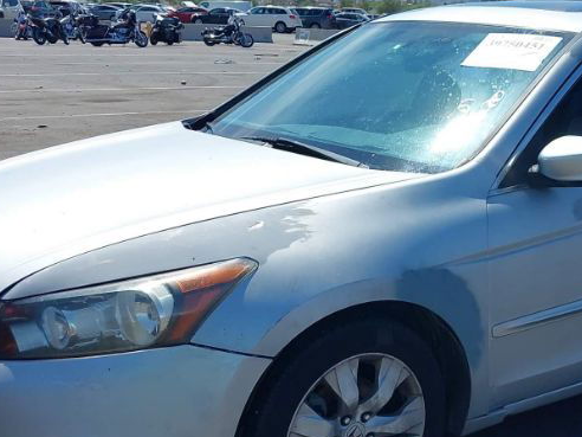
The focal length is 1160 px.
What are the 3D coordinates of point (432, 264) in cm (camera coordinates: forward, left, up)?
(374, -46, -15)

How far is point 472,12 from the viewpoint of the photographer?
5.02m

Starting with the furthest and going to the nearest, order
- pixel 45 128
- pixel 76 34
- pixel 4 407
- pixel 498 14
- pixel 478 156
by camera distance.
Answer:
pixel 76 34 > pixel 45 128 > pixel 498 14 > pixel 478 156 > pixel 4 407

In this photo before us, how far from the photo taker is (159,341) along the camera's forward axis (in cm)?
331

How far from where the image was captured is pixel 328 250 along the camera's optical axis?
11.7 feet

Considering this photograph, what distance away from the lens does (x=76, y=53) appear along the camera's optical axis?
3825cm

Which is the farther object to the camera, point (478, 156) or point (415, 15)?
point (415, 15)

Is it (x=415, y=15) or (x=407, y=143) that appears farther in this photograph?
(x=415, y=15)

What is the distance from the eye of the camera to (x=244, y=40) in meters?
49.0

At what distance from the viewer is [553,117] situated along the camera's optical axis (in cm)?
419

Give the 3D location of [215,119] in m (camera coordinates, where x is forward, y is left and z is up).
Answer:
(5.13, 0.32, 0.43)

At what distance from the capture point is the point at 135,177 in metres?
4.13

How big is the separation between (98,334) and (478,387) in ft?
4.53

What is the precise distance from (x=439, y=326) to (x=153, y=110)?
14.4 meters

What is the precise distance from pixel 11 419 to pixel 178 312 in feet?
1.78

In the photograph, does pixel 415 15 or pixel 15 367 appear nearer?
pixel 15 367

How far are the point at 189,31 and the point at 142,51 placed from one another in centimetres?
1367

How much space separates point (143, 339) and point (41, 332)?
28cm

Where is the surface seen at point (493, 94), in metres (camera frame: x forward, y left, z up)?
(4.29, -0.75, 0.46)

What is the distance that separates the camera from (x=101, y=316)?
334 cm

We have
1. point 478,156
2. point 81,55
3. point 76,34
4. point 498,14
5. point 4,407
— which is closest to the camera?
point 4,407

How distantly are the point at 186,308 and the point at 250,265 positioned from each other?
238 mm

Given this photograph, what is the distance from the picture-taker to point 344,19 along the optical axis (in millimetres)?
57927
